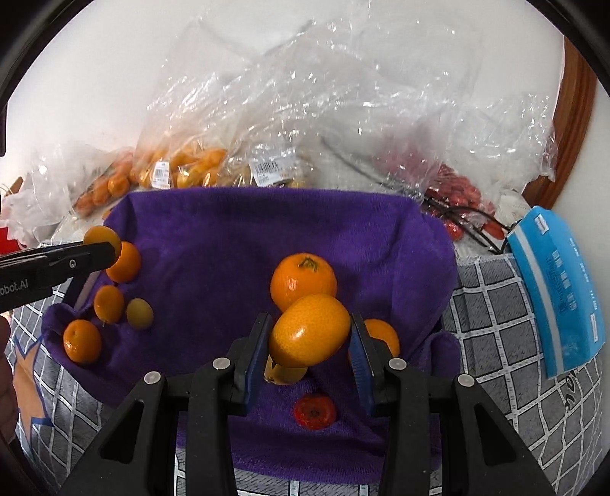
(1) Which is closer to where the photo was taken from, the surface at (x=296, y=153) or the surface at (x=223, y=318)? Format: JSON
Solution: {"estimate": "surface at (x=223, y=318)"}
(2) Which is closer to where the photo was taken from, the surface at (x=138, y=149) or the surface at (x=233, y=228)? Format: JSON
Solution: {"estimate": "surface at (x=233, y=228)"}
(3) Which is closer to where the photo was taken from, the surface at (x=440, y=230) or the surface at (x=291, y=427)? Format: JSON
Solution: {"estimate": "surface at (x=291, y=427)"}
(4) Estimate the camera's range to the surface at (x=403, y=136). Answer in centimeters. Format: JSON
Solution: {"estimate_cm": 16.5}
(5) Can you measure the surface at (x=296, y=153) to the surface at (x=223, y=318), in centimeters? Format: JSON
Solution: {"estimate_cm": 15.7}
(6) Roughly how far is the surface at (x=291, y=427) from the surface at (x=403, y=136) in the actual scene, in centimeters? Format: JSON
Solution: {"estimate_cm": 22.8}
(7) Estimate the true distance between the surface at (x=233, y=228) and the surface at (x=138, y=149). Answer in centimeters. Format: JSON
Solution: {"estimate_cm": 24.2}
